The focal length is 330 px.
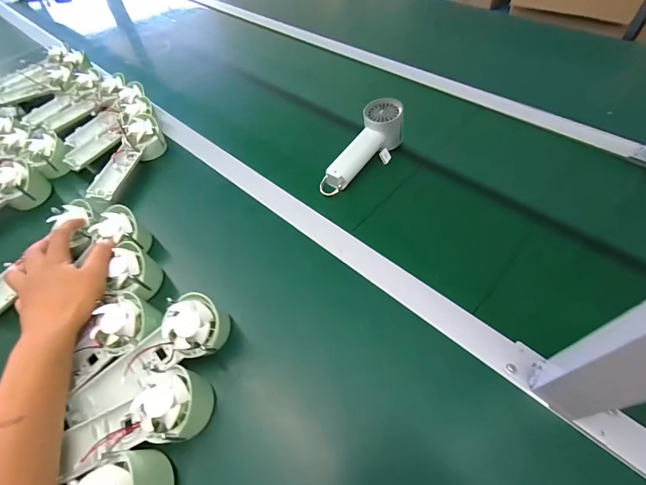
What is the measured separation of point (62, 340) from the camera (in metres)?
0.312

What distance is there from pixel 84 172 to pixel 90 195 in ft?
0.359

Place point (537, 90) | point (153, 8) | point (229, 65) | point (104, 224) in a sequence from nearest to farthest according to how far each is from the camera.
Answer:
point (104, 224)
point (537, 90)
point (229, 65)
point (153, 8)

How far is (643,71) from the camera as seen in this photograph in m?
0.506

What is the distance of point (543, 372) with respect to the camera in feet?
1.097

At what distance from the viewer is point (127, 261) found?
389 mm

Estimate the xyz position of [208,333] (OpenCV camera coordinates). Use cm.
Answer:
(-11.7, 9.4, 33.6)

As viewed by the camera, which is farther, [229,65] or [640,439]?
[229,65]

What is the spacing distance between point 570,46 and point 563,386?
62.4 cm

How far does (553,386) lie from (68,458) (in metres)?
0.463

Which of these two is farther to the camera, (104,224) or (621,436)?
(104,224)

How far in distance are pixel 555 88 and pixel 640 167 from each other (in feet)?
0.822

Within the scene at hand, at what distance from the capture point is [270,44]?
86.4 cm

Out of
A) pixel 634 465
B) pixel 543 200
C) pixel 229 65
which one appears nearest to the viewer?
pixel 634 465

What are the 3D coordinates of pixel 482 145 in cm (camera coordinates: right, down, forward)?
(33.8, -20.6, 69.0)

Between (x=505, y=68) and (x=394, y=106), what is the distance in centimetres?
42.1

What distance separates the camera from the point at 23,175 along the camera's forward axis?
1.611 feet

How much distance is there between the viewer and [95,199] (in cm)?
49.3

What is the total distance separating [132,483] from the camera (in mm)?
249

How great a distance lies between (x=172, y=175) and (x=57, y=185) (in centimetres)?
18.1

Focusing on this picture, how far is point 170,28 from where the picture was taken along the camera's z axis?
999 millimetres

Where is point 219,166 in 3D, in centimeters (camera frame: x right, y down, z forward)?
(-17.7, -12.9, 55.8)

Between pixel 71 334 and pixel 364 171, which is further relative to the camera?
pixel 364 171
